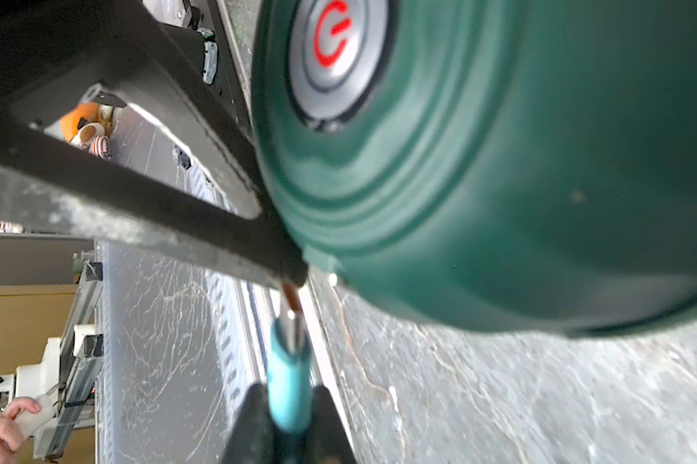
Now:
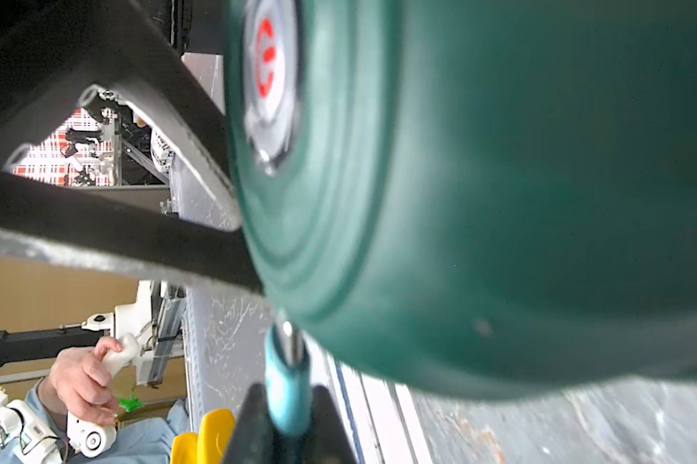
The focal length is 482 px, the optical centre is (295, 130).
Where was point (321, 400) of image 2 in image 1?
on the gripper
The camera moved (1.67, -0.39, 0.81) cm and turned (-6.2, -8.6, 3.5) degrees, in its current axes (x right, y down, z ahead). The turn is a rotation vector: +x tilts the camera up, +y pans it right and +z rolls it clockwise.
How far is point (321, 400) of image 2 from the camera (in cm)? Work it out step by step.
Match in image 1: it moves with the camera, so can't triangulate
Depth ≈ 8.7 cm
